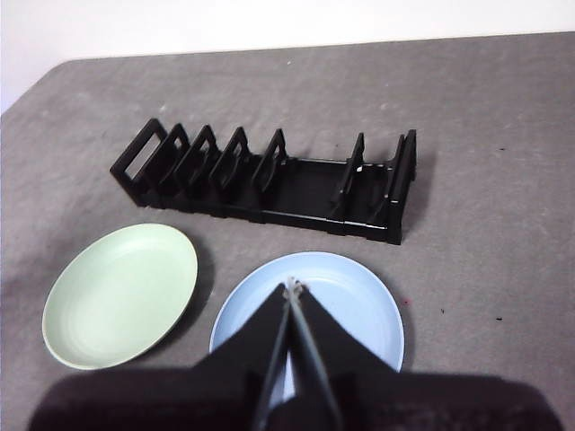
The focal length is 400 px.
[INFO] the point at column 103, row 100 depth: 85 cm
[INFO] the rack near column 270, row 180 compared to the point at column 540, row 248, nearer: The point at column 540, row 248
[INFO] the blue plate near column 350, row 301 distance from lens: 45 cm
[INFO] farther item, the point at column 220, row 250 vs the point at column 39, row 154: The point at column 39, row 154
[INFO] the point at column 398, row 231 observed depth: 47 cm
